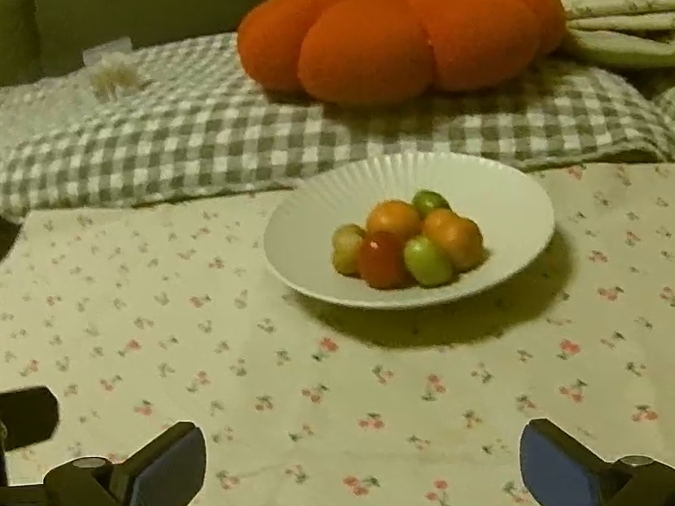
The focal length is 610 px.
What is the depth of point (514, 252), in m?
0.408
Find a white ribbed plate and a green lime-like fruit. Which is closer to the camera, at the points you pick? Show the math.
White ribbed plate: at (506, 201), depth ≈ 46.1 cm
Green lime-like fruit: at (428, 263), depth ≈ 38.6 cm
Compare the depths: 38.6 < 46.1
Closer: green lime-like fruit
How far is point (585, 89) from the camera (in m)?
0.589
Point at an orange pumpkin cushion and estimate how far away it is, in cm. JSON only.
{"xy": [361, 39], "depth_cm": 52.9}
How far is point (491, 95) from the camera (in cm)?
58.5
